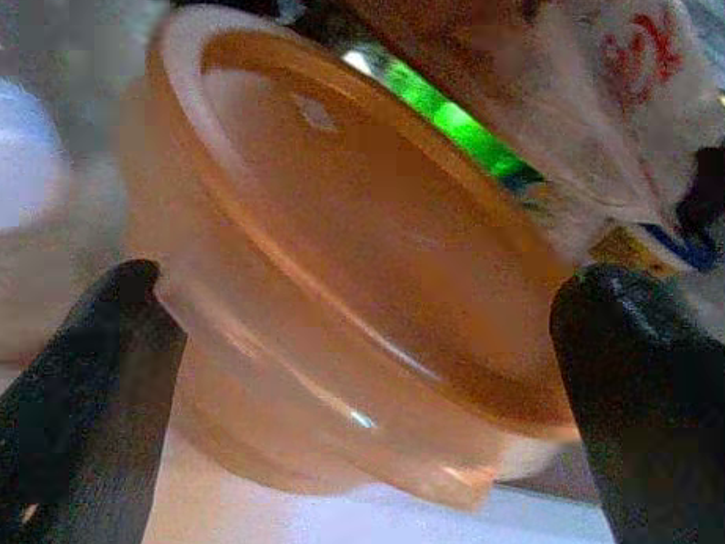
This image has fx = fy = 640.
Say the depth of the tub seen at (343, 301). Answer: Approximately 94 mm.
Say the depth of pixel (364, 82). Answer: Approximately 189 mm.
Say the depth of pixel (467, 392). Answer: Approximately 104 mm.
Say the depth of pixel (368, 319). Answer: Approximately 96 mm.
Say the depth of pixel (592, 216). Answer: Approximately 364 mm.
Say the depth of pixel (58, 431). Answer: Approximately 60 mm.
